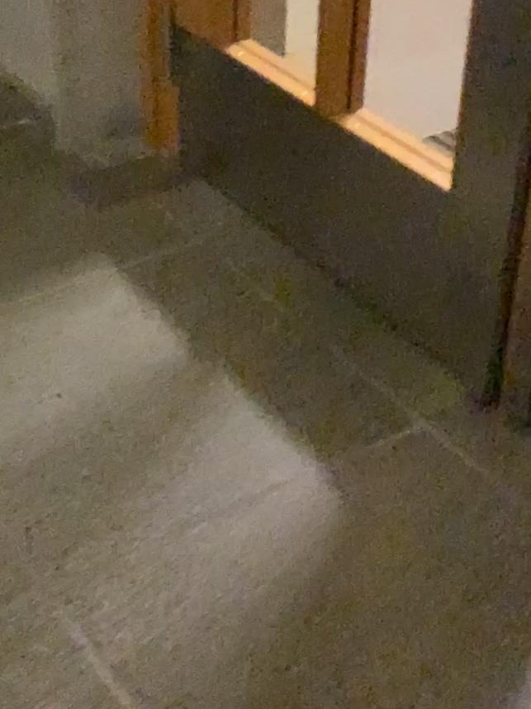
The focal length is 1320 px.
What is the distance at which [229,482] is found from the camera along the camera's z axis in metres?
2.03

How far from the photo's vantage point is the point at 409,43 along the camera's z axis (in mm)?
3567

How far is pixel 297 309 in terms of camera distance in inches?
95.1

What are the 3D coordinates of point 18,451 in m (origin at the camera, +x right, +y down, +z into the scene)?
(-0.39, 0.15, 2.07)

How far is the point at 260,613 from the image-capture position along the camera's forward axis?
71.5 inches

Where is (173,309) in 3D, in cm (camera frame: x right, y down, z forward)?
(-17, -8, 241)

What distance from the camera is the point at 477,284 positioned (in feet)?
6.90

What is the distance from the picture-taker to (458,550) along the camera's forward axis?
192 cm

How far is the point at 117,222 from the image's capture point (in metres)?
2.67

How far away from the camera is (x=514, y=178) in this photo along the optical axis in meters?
1.98

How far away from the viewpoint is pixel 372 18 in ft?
12.1
